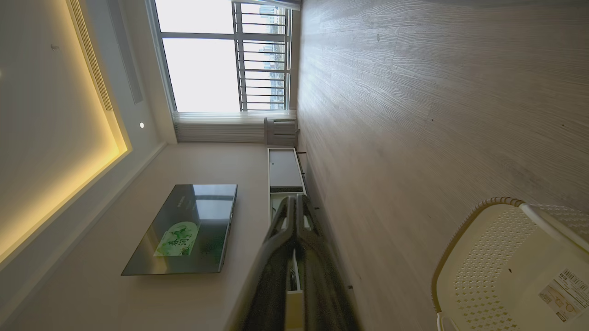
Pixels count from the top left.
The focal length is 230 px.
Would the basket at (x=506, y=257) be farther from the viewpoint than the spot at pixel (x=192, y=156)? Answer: nope
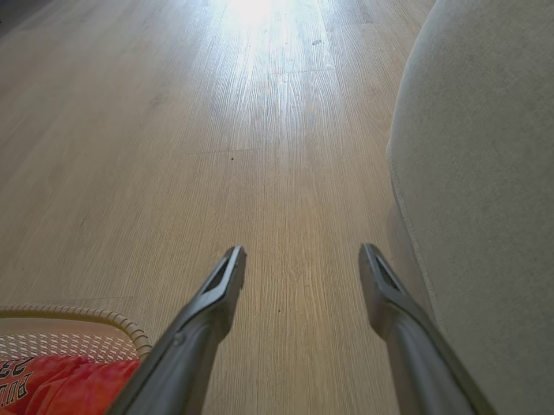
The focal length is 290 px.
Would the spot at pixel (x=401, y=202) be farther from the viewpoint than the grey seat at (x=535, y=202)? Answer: yep
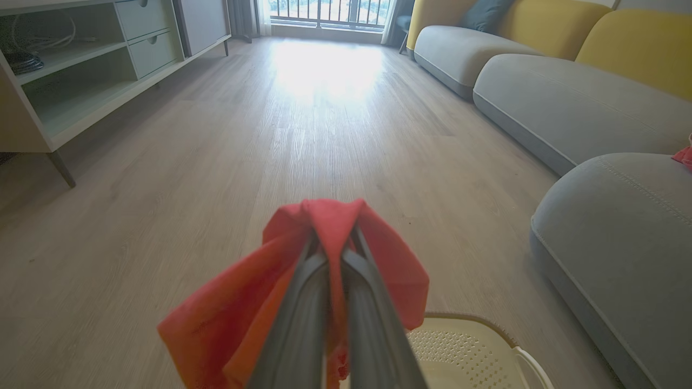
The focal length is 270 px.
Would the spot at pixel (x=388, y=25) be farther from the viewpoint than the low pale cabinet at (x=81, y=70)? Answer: yep
